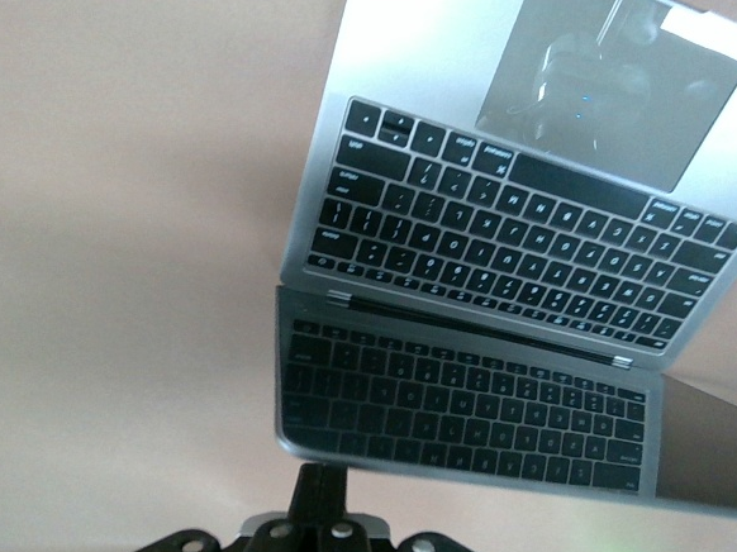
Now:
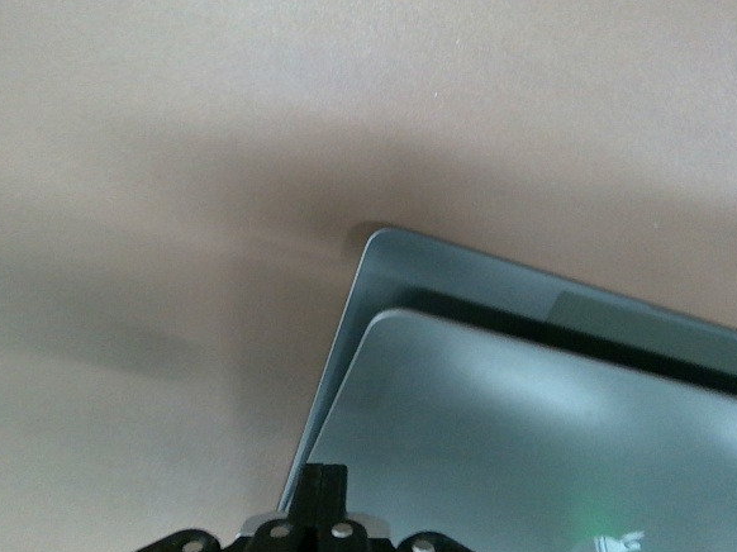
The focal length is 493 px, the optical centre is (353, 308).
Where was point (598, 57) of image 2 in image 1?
out of view
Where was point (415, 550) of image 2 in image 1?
on the gripper
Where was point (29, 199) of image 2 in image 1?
out of view
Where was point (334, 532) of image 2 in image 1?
on the gripper
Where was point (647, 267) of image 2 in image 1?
out of view
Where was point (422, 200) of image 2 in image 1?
out of view
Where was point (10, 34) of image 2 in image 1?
out of view
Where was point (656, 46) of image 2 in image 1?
out of view
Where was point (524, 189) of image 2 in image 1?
out of view
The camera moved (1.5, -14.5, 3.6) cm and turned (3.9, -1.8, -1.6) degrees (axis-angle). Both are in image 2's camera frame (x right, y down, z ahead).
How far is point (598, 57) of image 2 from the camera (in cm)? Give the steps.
Same point in image 1: out of view, so can't triangulate
Depth by eye ≈ 17.2 cm
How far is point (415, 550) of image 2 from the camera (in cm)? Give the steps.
Same point in image 1: it moves with the camera, so can't triangulate
Depth by eye ≈ 10.8 cm
